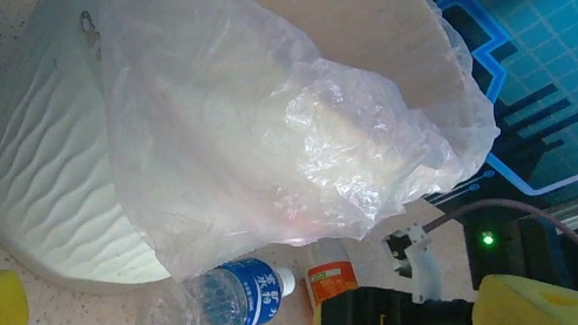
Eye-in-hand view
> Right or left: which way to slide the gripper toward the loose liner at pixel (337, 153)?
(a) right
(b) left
(a)
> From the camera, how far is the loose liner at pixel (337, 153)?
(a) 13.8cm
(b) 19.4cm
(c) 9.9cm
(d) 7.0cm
(a)
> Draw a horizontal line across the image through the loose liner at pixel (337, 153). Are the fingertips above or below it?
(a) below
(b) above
(a)
